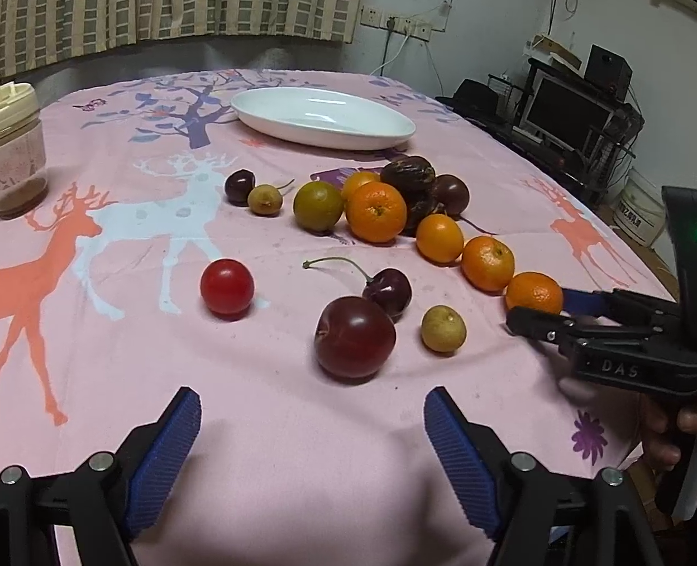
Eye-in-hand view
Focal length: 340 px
<question>From this vantage point, how far off is the spot at pixel (x=194, y=553)? [meters]</question>
<answer>0.083 metres</answer>
<question>What depth does the camera see the spot at pixel (x=551, y=385) at? [meters]</question>
<answer>0.172 metres</answer>
<question>Does the spot at pixel (x=108, y=302) lie beyond 0.08 metres of the camera? Yes or no?</question>
<answer>Yes</answer>
<question>From the camera's point of view, which is nearer: the spot at pixel (x=574, y=106) or the spot at pixel (x=77, y=398)?</question>
<answer>The spot at pixel (x=77, y=398)</answer>
<question>Give me the direct distance from the spot at pixel (x=551, y=385) to the spot at pixel (x=77, y=398). [meters]</question>
<answer>0.256 metres</answer>
<question>Which one is less deep in the scene, the spot at pixel (x=213, y=294) or the spot at pixel (x=425, y=108)?</question>
<answer>The spot at pixel (x=213, y=294)</answer>
<question>How distant is the spot at pixel (x=194, y=553) from the spot at pixel (x=108, y=302)? [meters]</question>
<answer>0.147 metres</answer>
